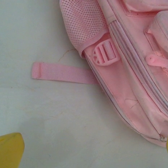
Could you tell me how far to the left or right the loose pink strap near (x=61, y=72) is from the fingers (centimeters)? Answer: left 5.1 cm
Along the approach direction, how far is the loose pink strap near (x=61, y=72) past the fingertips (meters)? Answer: around 0.143 m
